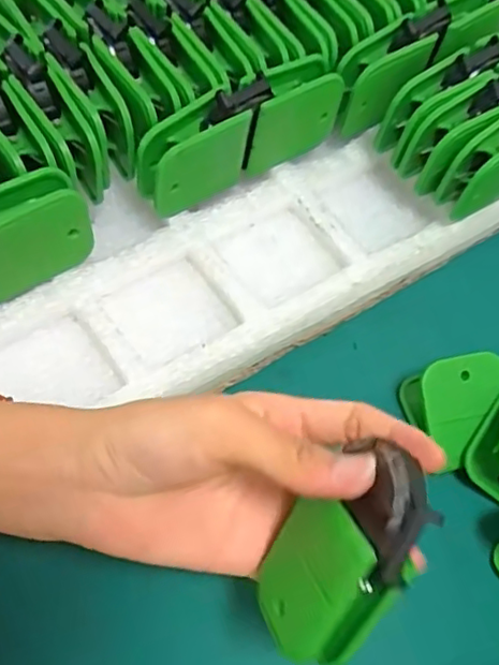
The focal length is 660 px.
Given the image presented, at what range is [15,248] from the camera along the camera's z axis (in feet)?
0.980

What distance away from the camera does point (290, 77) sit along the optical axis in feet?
1.172

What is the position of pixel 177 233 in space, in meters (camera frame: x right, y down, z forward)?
(-0.038, -0.048, 0.351)

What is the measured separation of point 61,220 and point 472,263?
249 millimetres

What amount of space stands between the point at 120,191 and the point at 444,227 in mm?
178

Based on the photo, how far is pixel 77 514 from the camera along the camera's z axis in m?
0.231

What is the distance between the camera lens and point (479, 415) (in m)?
0.331

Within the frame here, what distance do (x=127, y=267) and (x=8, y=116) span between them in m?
0.087

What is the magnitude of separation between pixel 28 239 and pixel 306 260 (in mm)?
144

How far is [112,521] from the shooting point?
231 mm

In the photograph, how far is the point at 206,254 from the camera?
347 millimetres

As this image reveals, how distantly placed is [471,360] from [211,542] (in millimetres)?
166

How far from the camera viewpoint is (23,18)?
0.354 metres

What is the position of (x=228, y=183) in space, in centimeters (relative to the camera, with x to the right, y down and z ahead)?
(-1.2, -7.5, 36.4)

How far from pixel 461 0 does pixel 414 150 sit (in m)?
0.102

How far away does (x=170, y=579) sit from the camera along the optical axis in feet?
0.906

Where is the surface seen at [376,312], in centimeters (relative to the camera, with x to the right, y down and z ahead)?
(7.1, -0.8, 38.2)

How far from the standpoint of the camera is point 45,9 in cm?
35.6
